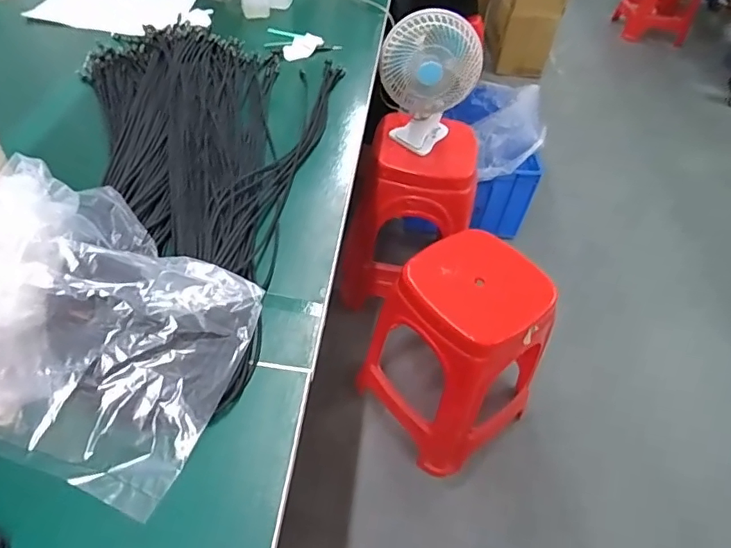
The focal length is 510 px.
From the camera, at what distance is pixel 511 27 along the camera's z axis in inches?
96.82

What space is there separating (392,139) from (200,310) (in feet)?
2.987

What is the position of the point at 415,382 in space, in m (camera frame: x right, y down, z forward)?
(0.146, 0.317, 1.504)

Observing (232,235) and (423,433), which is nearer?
(232,235)

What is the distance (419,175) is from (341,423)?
659 mm

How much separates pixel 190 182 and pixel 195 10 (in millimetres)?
638

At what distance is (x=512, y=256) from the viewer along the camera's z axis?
1091 mm

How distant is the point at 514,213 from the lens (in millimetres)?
1715

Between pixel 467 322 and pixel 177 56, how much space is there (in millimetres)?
717

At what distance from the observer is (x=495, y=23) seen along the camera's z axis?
247.5 cm

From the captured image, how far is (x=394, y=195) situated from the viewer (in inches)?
51.21

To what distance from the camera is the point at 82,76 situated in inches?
34.43

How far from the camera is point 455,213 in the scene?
1.296 m

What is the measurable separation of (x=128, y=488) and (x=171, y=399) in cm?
8.1

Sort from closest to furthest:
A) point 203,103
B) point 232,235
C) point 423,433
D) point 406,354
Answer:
point 232,235 → point 203,103 → point 423,433 → point 406,354

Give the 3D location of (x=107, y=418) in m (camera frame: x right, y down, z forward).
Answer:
(-0.227, 0.128, 0.449)

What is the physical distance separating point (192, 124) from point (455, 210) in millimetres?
728

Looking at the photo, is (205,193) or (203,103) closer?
(205,193)

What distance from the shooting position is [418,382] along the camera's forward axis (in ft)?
4.932

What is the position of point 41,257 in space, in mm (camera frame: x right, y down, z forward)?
(-294, -15, 463)

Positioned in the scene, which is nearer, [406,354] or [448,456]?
[448,456]

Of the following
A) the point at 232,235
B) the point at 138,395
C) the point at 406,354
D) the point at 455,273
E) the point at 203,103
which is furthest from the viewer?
the point at 406,354

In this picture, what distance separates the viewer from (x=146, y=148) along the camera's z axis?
0.710m
